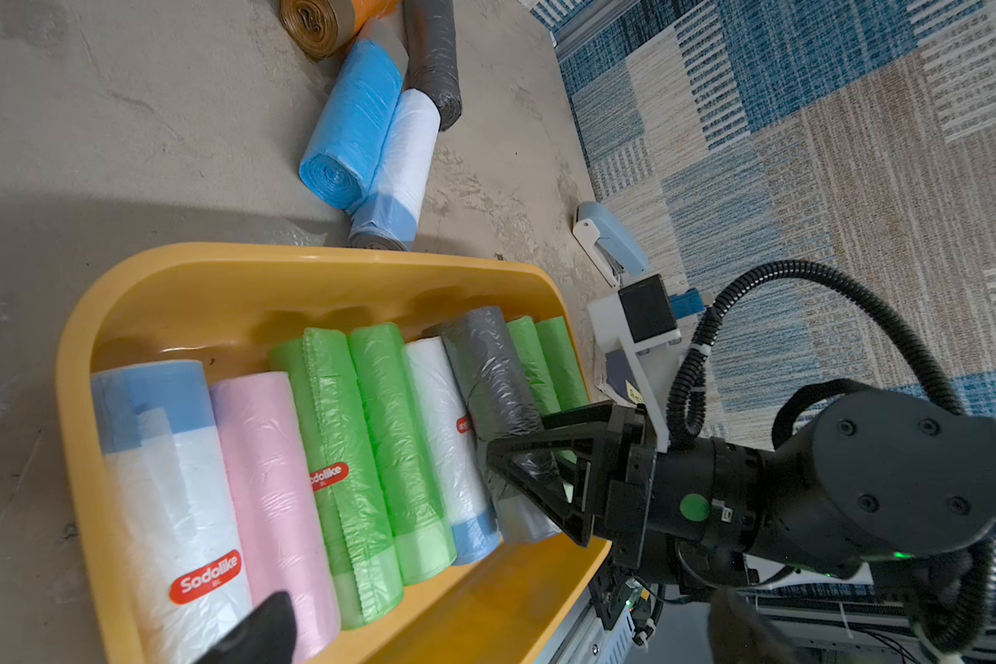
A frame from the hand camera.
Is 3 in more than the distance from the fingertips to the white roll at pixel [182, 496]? Nope
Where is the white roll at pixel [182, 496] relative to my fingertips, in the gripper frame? 5.0 in left, then 1.2 in down, then 2.6 in forward
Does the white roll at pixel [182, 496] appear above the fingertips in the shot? Yep
